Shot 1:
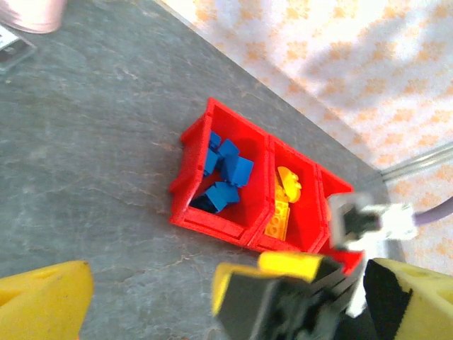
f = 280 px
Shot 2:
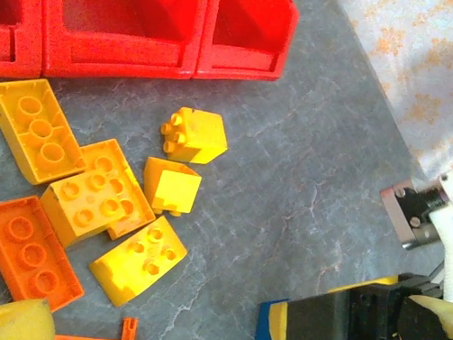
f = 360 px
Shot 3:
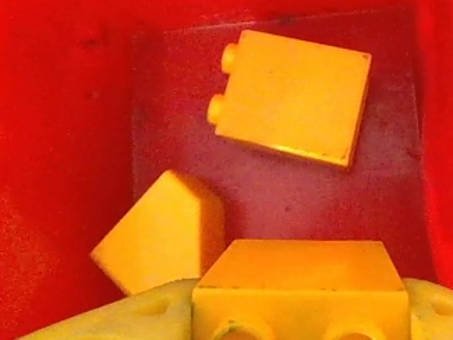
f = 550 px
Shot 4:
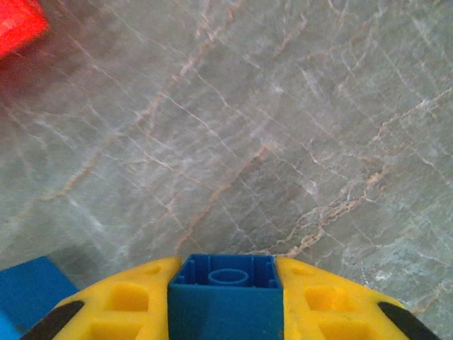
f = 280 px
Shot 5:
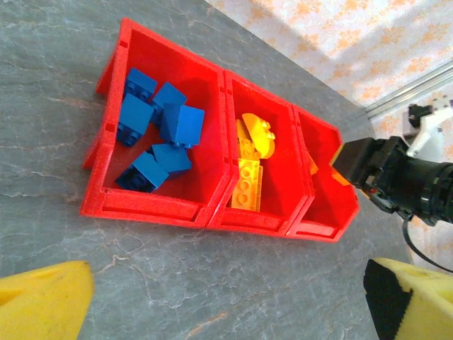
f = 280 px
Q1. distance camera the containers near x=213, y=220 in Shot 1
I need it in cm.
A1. 36.3 cm

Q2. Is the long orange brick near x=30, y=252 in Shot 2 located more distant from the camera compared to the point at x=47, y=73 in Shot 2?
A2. No

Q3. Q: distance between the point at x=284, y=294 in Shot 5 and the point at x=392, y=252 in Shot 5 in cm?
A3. 36.5 cm

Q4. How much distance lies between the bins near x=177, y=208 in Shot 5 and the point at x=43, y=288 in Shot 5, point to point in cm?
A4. 19.1 cm

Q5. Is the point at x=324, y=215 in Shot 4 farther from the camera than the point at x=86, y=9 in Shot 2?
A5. No

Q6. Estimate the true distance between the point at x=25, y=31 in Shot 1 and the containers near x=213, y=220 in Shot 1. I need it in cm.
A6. 34.1 cm

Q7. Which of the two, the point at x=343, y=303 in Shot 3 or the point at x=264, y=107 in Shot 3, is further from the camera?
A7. The point at x=264, y=107 in Shot 3

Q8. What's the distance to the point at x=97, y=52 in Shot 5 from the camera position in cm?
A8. 32.2 cm

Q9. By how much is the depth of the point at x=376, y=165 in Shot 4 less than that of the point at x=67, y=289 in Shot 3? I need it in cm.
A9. 4.5 cm

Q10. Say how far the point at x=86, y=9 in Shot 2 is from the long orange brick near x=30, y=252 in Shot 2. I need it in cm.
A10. 20.3 cm

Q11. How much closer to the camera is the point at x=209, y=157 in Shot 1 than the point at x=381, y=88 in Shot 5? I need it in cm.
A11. 35.7 cm

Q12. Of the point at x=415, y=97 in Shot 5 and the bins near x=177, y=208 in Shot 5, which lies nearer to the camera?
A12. The bins near x=177, y=208 in Shot 5

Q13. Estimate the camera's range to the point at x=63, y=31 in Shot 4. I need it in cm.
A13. 12.6 cm

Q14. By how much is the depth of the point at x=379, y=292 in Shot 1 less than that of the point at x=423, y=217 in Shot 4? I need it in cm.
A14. 2.1 cm

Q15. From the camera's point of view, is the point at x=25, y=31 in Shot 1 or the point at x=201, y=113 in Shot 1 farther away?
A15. The point at x=201, y=113 in Shot 1

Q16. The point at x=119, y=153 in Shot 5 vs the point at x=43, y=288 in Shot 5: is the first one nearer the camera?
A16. No

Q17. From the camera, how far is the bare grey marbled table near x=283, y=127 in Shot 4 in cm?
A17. 11.2 cm

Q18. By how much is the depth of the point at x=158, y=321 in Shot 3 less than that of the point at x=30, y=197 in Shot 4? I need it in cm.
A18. 4.4 cm

